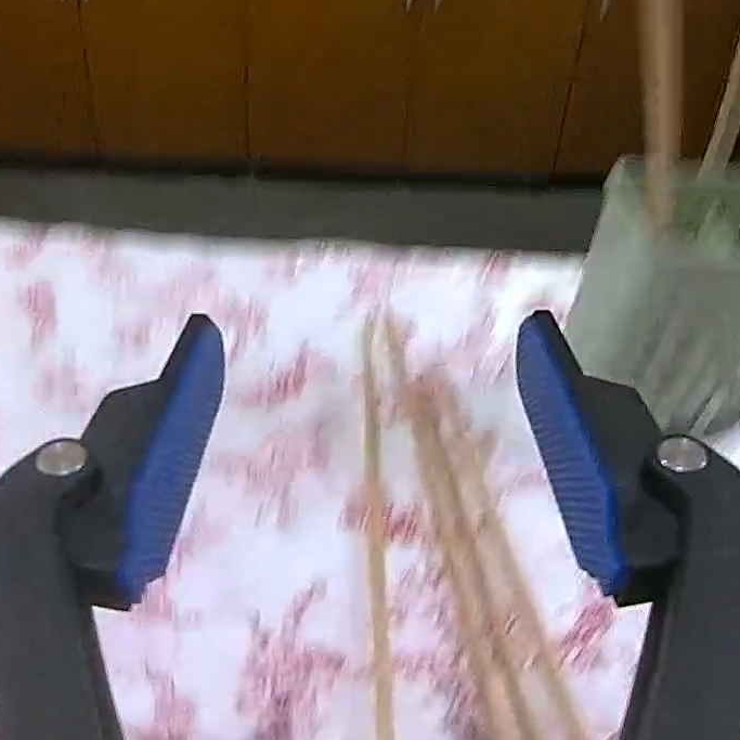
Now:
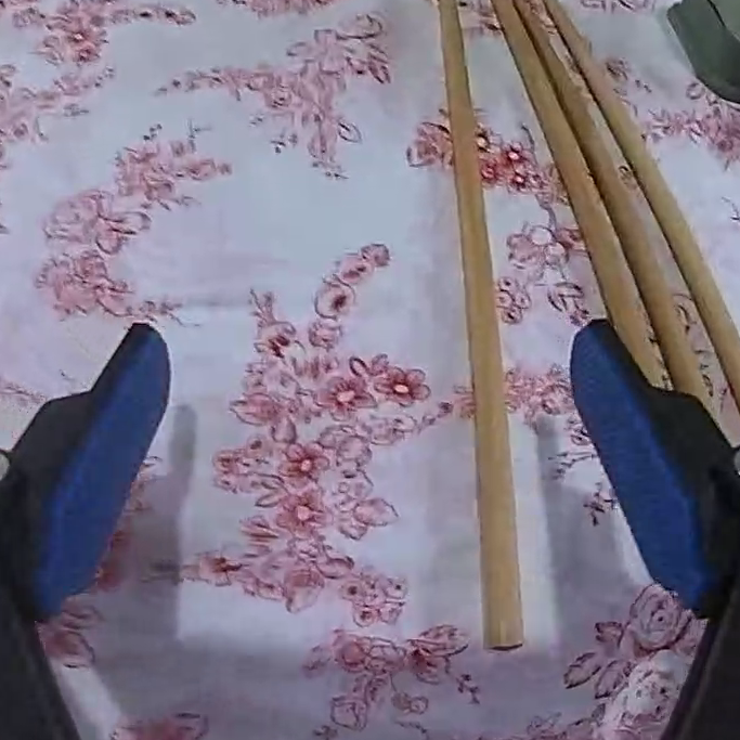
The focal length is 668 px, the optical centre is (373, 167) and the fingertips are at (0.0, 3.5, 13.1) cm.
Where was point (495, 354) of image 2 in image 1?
[387, 648]
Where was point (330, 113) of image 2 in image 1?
[289, 493]
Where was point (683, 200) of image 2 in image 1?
[519, 546]
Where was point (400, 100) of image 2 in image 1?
[334, 481]
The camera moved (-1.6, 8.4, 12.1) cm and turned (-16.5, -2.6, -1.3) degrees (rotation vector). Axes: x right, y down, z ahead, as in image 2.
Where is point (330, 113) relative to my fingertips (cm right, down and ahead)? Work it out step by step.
Same point in image 1: (289, 493)
Lens distortion: too large to triangulate
Estimated depth: about 20.7 cm
Right of the camera = (x - centre x) * depth / focal length = (330 - 373) * 20.7 / 668 = -1.3 cm
Down from the camera = (y - centre y) * depth / focal length = (113 - 167) * 20.7 / 668 = -1.7 cm
From the fingertips = (right, down, depth) - fingertips = (-1.3, -1.7, 20.7) - (0.0, 3.5, 13.1) = (-1.3, -5.2, 7.6) cm
Would closing now pinch that exact spot? no
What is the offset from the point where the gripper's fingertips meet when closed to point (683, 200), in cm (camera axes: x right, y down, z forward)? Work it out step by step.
Same point in image 1: (519, 546)
Lens distortion: large, but it has little effect on this depth
Without the rotation = (519, 546) rotated by (16.5, 2.6, 1.3) degrees = (528, 328)
Shift in x = 528 - 683 = -155 px
Pixels from centre = 528 - 373 = 155 px
Depth = (focal length * move right - pixels from centre * move ahead) / shift = (668 * (-1.6) - 155 * 12.1) / (-155) = (-1068.8 - 1875.5) / (-155) = -2944.3 / (-155) = 19.0 cm
Right of the camera: about 9.5 cm
Down from the camera: about 1.0 cm
From the fingertips = (right, down, depth) - fingertips = (9.5, 1.0, 19.0) - (0.0, 3.5, 13.1) = (9.5, -2.5, 5.9) cm
Would closing now pinch that exact spot? no
